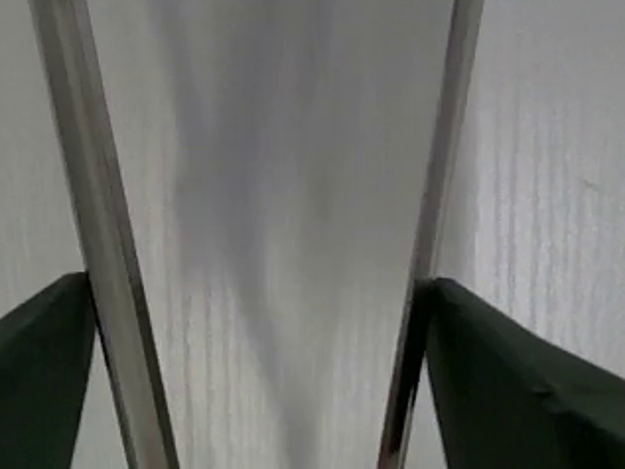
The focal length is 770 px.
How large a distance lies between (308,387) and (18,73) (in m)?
0.107

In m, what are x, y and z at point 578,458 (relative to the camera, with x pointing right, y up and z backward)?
(0.027, -0.022, -0.080)

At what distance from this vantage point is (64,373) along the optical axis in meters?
0.123

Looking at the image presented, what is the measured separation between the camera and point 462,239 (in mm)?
186

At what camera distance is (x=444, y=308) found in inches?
5.42

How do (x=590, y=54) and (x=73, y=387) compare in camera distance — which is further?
(x=590, y=54)

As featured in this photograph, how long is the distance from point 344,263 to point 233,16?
0.064 metres

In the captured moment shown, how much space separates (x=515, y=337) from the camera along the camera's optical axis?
0.370 feet

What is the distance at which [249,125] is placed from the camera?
0.182m

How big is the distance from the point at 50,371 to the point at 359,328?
94 mm

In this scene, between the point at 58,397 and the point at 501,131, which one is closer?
the point at 58,397

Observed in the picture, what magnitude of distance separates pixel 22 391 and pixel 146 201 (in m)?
0.091

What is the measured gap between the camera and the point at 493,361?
108 mm

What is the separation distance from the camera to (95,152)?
186 millimetres

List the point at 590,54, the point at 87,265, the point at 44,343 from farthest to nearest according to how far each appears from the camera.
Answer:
the point at 87,265
the point at 590,54
the point at 44,343

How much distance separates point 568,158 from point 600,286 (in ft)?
0.105

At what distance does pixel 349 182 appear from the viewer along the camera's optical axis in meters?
0.184

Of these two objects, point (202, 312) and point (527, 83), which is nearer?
point (527, 83)

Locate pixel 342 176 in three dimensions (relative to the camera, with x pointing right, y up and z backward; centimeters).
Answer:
(0.7, 1.4, -18.3)

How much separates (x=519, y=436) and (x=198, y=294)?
4.39 inches

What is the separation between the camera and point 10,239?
19.4cm

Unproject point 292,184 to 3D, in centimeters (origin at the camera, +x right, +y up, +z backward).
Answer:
(-0.5, 1.2, -18.5)

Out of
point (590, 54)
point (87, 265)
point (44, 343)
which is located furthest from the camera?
point (87, 265)
